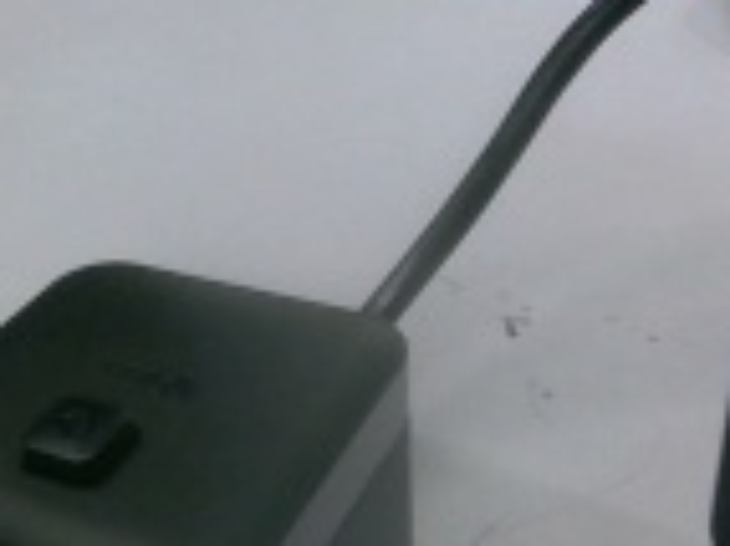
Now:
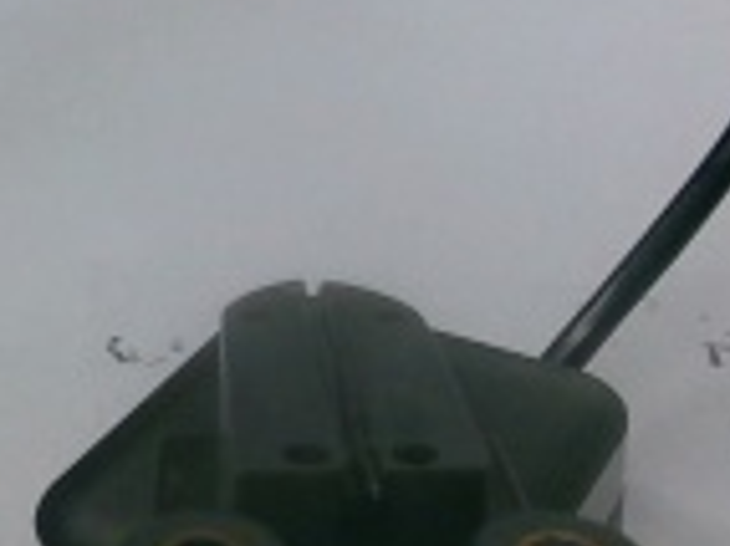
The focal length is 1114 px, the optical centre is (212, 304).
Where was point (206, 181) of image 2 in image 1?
[38, 189]
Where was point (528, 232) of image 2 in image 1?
[343, 226]
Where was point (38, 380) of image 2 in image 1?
out of view
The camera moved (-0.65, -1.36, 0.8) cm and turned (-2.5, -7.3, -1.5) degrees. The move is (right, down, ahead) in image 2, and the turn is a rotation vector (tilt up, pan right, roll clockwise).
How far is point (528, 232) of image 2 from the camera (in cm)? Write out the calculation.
Match in image 1: (343, 226)
Lens distortion: small
With the camera's turn undone = (343, 226) rotated by (2.5, 7.3, 1.5) degrees = (493, 180)
Shift in y = 180 - 232 = -52 px
Pixels from centre = 180 - 304 = -124 px
Depth = (focal length * move down - pixels from centre * move ahead) / shift = (1114 * (-1.36) - (-124) * 0.8) / (-52) = (-1515.04 - (-99.2)) / (-52) = -1415.84 / (-52) = 27.2 cm
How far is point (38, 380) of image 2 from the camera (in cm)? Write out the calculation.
Match in image 1: out of view, so can't triangulate
Depth by eye ≈ 25.7 cm
